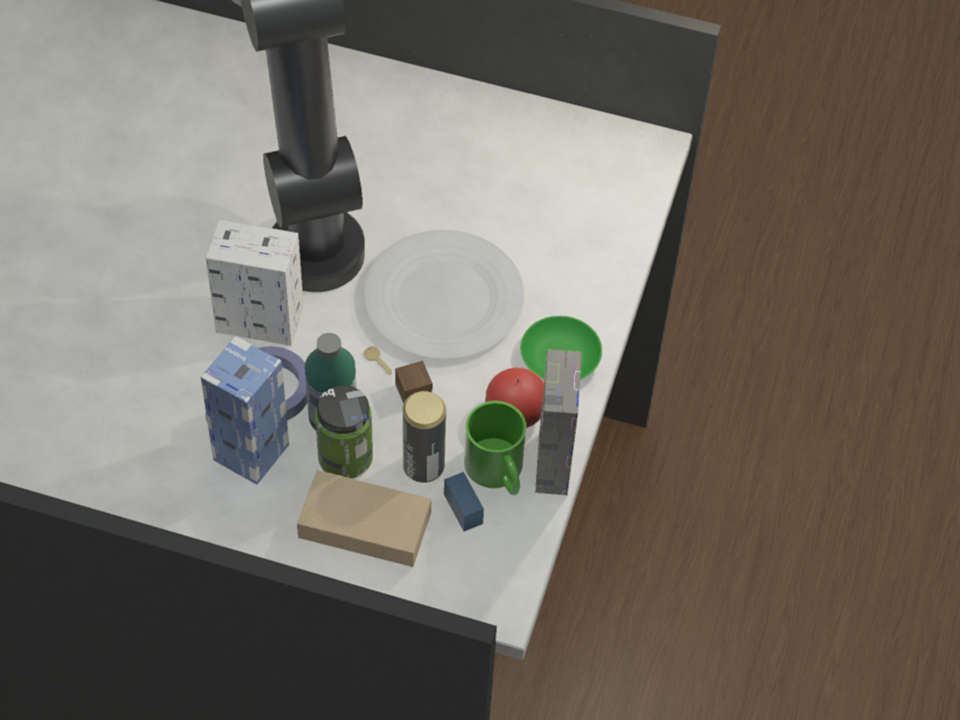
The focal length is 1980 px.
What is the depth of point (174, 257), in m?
2.663
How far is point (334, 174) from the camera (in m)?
2.500
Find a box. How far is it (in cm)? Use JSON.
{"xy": [364, 518], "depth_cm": 240.3}
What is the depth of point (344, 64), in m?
2.871
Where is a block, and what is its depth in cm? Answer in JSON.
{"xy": [463, 501], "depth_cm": 241.8}
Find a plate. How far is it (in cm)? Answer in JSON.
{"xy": [444, 294], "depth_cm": 263.7}
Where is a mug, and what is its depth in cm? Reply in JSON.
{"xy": [495, 446], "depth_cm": 250.4}
